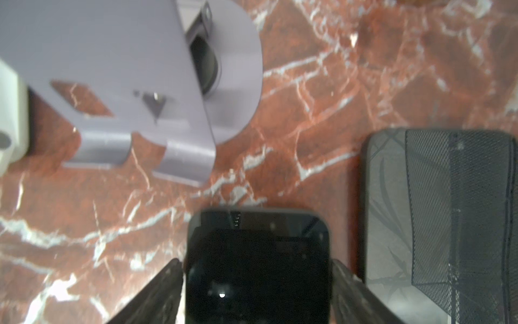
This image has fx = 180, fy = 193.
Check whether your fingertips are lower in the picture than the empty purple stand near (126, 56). yes
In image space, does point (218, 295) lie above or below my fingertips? below
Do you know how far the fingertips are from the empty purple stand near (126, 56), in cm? 9.5
